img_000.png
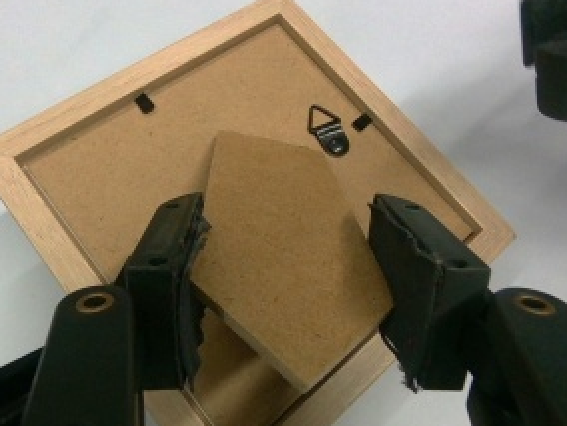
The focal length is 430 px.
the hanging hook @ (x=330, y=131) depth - 0.144m.
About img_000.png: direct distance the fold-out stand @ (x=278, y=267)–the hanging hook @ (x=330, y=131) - 0.069m.
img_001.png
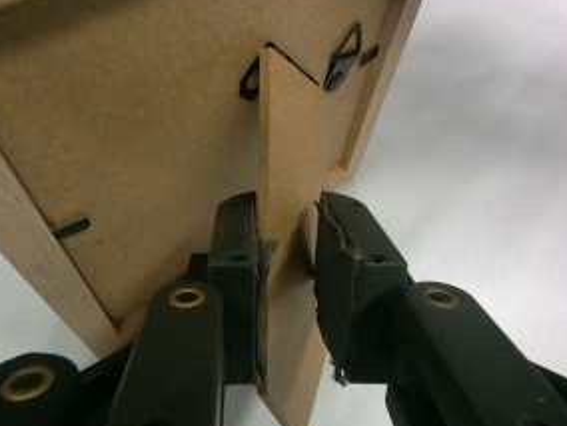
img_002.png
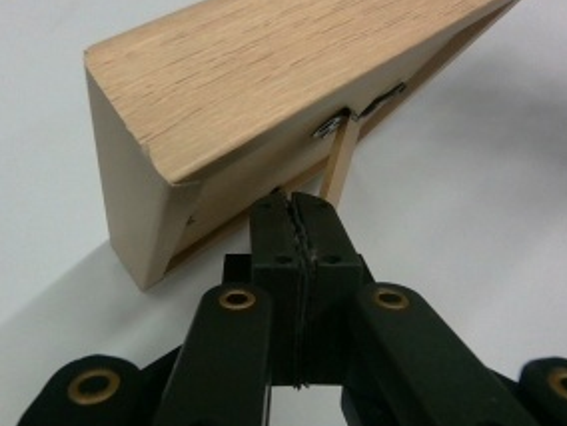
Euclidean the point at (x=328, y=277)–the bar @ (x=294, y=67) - 0.040m.
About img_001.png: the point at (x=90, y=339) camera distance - 0.106m.
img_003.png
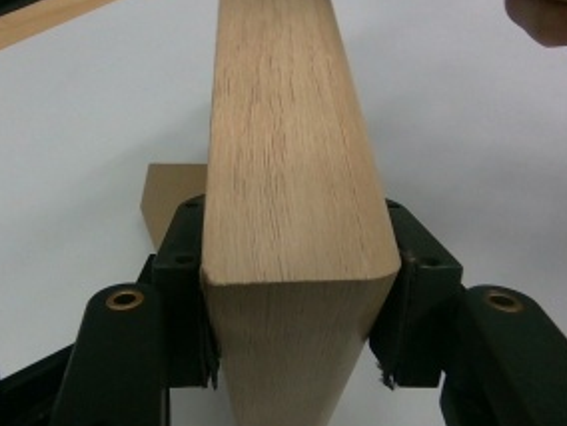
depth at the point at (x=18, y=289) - 0.187m.
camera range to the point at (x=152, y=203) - 0.213m.
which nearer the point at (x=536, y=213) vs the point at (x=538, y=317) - The point at (x=538, y=317).
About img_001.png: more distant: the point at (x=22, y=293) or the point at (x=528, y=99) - The point at (x=528, y=99).
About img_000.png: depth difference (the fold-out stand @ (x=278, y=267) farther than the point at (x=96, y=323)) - 0.027m.
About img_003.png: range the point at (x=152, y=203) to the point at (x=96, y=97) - 0.109m.
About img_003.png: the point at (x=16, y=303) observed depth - 0.182m.
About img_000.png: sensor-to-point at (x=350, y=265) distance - 0.094m.
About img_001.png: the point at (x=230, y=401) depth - 0.134m.
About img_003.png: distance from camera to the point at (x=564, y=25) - 0.137m.
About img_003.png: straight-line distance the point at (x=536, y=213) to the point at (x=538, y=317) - 0.178m.
